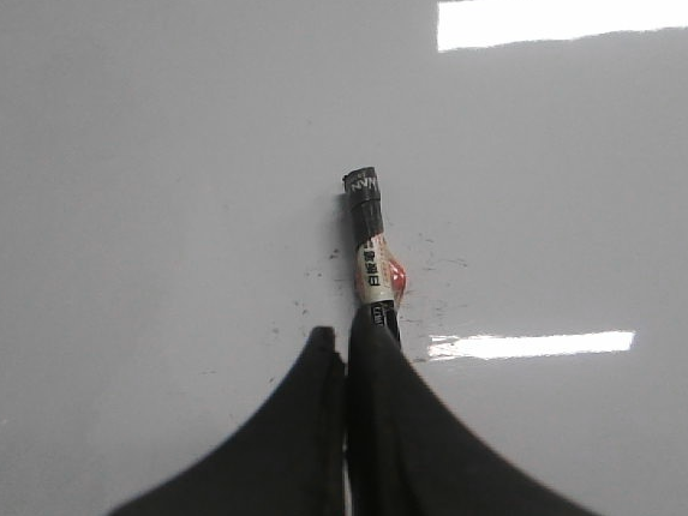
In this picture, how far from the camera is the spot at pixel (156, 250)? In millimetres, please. It's 372 millimetres away.
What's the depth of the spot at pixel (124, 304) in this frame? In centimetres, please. Depth: 36.6 centimetres.
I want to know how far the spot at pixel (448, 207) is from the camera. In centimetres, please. It's 36.5 centimetres away.
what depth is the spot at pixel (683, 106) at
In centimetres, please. About 36.7 centimetres from the camera.
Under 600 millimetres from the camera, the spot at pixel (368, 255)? Yep.
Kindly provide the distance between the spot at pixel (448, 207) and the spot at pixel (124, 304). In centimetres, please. Straight line: 20.8 centimetres.
